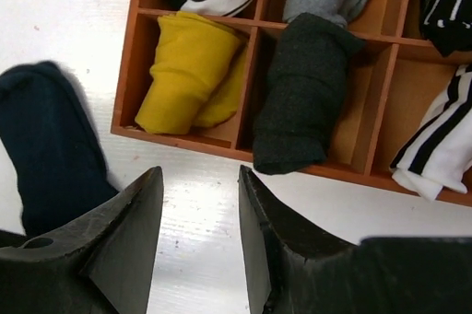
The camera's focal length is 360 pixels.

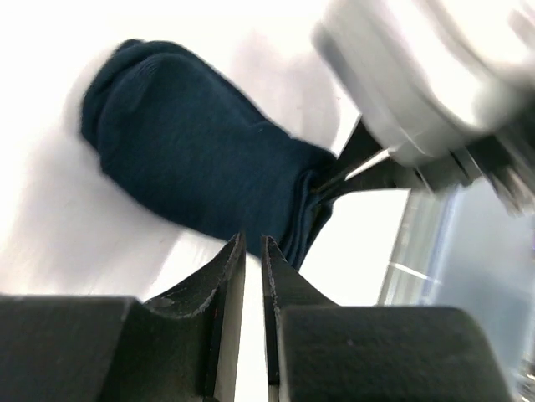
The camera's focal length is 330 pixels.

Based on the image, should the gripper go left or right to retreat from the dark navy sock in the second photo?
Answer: Right
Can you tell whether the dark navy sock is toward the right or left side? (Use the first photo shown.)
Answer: Left
